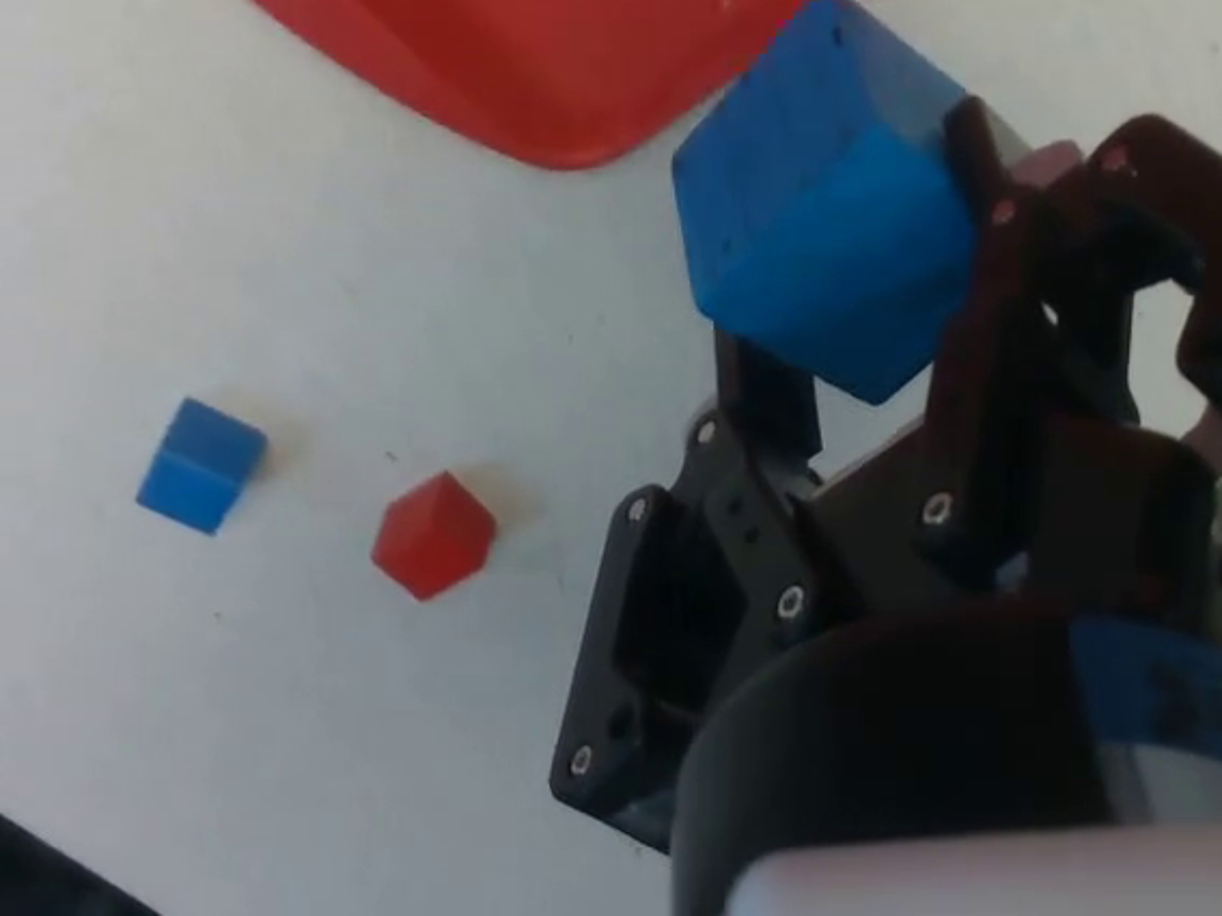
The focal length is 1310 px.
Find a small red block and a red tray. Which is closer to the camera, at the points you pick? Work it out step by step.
Small red block: pixel (438, 529), depth ≈ 46.1 cm
Red tray: pixel (552, 20), depth ≈ 37.4 cm
Comparison: 37.4 < 46.1
Answer: red tray
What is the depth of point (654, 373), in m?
0.46
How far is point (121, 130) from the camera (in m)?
0.40
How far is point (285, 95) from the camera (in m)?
0.39
